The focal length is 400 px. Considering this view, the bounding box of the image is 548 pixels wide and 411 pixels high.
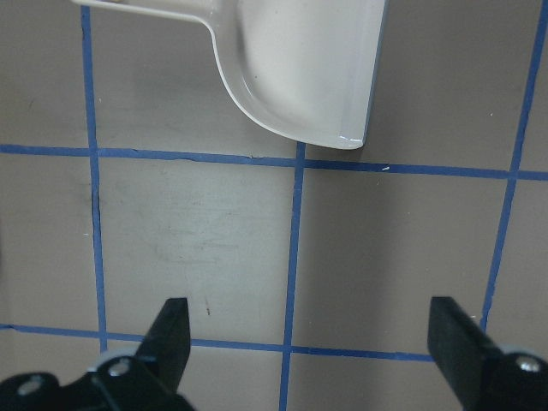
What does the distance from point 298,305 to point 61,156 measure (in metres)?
0.333

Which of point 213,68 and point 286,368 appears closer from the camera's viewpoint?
point 213,68

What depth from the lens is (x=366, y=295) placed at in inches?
19.32

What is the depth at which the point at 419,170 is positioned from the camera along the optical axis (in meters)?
0.453

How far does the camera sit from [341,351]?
0.510 meters

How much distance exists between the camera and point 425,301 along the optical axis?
0.489m

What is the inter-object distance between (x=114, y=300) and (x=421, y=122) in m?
0.427

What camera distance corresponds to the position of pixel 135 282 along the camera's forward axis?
0.499 meters

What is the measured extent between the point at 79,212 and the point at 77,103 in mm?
128

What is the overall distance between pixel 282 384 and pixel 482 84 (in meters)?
0.433

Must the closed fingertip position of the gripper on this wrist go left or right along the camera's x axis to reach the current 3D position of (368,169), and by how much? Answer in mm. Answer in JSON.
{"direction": "right", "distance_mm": 88}

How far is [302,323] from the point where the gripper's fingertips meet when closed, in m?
0.361

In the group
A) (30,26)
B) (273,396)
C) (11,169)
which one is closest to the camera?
(30,26)

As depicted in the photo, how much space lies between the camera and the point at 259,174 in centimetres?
46.2

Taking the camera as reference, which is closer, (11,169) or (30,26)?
(30,26)

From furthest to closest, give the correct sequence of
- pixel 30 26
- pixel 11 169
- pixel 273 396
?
pixel 273 396 → pixel 11 169 → pixel 30 26

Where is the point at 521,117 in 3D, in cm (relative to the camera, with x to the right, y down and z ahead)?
(26.1, -9.5, 43.5)

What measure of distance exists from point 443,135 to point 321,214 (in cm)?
16.1

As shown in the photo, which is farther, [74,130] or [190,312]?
[190,312]

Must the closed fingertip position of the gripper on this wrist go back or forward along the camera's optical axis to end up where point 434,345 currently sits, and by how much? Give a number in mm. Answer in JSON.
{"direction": "back", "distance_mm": 21}

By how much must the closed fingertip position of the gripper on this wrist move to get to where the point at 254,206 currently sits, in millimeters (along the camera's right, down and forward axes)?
(-42, -36, 311)

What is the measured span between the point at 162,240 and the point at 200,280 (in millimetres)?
68

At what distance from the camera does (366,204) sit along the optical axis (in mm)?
464

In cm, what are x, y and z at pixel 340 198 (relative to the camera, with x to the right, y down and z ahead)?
(6.9, -0.7, 46.4)

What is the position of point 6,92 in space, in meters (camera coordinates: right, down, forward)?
(-0.311, -0.127, 0.451)

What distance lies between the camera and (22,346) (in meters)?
0.526

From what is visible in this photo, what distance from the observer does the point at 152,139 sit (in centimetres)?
45.7
